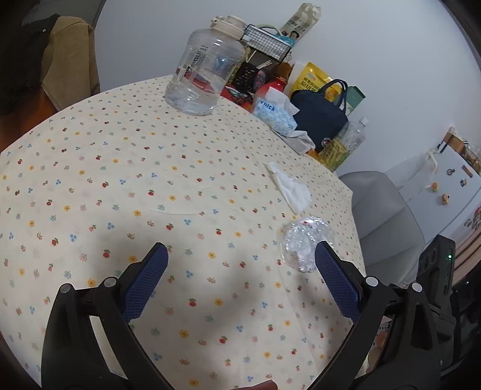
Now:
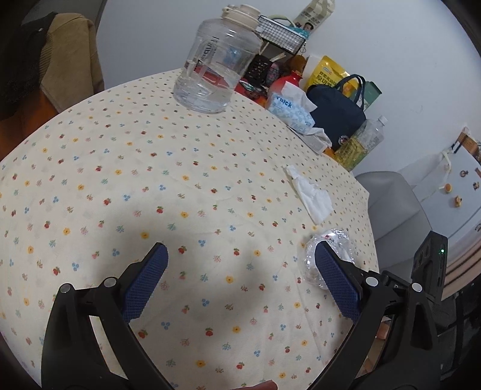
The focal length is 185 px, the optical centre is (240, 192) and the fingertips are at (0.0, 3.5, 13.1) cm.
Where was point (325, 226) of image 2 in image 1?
[304, 216]
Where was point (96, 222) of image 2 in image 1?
[95, 201]
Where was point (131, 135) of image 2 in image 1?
[127, 131]
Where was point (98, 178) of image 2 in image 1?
[97, 165]
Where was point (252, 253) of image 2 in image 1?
[233, 234]
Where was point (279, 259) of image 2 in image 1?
[259, 242]
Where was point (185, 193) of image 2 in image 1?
[173, 180]
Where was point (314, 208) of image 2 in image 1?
[294, 199]
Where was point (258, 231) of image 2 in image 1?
[239, 215]
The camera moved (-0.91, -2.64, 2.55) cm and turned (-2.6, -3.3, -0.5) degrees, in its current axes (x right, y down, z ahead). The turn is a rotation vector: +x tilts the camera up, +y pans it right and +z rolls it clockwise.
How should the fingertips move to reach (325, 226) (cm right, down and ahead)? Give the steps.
Match in image 1: (304, 216)
Lens distortion: too large to triangulate
Depth ≈ 29.1 cm
Right of the camera ≈ 14.6 cm
Down from the camera ≈ 6.0 cm
Offset = (right, down, depth) − fingertips = (14.6, 6.0, 29.1) − (0.0, 3.5, 13.1) = (14.6, 2.5, 16.0) cm
Between the fingers? no
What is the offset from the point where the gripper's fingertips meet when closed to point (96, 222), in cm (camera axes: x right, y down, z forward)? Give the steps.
Match in image 1: (95, 201)
Lens distortion: too large to triangulate
Depth ≈ 13.0 cm
Right of the camera ≈ -13.1 cm
Down from the camera ≈ 2.8 cm
Offset = (right, down, depth) − fingertips = (-13.1, 2.8, 13.0) − (0.0, 3.5, 13.1) = (-13.1, -0.7, -0.1) cm
Between the fingers? no
